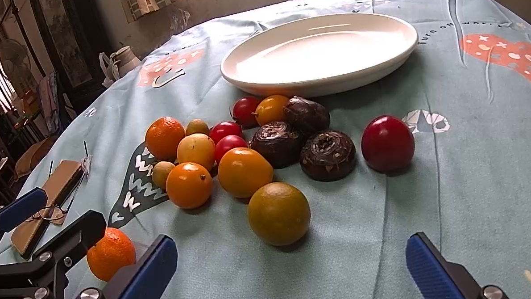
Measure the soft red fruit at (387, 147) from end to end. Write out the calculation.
Physical span ≈ 3.8 cm
Edge pixels: (383, 116), (391, 170)
Span in pixels = √((391 - 383)² + (170 - 116)²) = 55 px
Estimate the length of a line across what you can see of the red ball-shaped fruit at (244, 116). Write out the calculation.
Physical span ≈ 3.1 cm
Edge pixels: (243, 127), (246, 97)
Span in pixels = √((246 - 243)² + (127 - 97)²) = 30 px
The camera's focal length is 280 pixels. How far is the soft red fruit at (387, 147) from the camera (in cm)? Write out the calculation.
Depth = focal length · physical span / span in pixels = 280 · 3.8 / 55 = 19.3 cm
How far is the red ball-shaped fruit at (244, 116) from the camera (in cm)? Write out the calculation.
Depth = focal length · physical span / span in pixels = 280 · 3.1 / 30 = 28.9 cm
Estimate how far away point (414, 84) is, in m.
0.253
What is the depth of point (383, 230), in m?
0.155
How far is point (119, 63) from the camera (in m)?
0.954
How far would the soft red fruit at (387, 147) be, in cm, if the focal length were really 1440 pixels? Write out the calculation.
Depth = focal length · physical span / span in pixels = 1440 · 3.8 / 55 = 99.5 cm
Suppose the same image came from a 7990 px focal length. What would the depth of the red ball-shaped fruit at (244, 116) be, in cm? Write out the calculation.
Depth = focal length · physical span / span in pixels = 7990 · 3.1 / 30 = 825.6 cm
